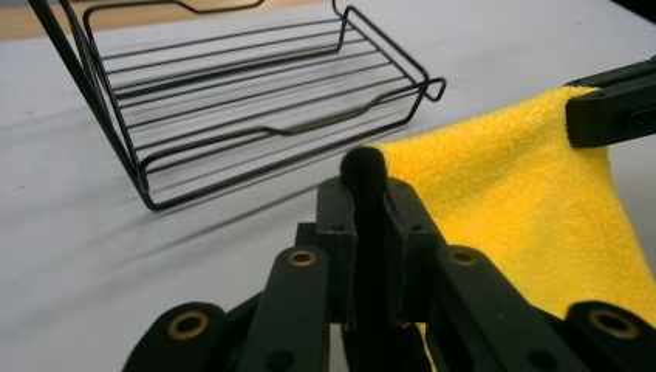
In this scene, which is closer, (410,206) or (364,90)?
(410,206)

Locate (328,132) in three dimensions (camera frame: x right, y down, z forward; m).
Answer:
(0.000, -0.040, 0.252)

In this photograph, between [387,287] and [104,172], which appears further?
[104,172]

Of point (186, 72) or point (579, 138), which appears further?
point (186, 72)

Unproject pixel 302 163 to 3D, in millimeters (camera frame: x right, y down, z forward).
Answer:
(-18, -16, 230)

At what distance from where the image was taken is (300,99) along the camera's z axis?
27.0cm

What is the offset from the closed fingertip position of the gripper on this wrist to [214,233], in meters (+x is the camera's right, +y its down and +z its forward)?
(-0.074, 0.019, 0.076)

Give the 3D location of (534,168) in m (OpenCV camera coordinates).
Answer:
(0.085, -0.007, 0.138)

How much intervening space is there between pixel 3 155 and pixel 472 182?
258 mm

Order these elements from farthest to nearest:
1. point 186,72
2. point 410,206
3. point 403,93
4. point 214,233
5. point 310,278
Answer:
point 403,93 > point 186,72 > point 214,233 > point 410,206 > point 310,278

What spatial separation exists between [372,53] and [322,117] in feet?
0.365

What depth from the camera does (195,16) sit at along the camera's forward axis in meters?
0.347

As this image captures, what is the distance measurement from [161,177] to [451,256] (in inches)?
7.40

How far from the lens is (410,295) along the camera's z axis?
0.077m

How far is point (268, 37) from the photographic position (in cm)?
31.8

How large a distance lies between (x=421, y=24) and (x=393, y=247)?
37.3 cm

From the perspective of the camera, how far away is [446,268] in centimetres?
6.7

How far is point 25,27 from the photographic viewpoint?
300mm

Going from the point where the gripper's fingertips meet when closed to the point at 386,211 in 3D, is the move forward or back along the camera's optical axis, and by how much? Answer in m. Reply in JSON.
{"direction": "back", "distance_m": 0.025}

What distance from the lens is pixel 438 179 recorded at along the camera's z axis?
0.112 meters

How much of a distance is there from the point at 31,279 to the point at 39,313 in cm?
1.9

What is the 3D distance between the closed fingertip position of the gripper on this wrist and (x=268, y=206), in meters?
0.103

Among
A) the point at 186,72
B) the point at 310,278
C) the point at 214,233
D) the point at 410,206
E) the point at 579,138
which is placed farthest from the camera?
the point at 186,72

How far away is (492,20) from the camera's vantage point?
16.41 inches

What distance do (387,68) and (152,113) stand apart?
0.206m

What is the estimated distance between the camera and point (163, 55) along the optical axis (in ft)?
0.915

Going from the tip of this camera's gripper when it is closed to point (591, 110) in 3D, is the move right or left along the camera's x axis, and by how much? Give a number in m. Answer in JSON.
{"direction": "right", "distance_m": 0.101}
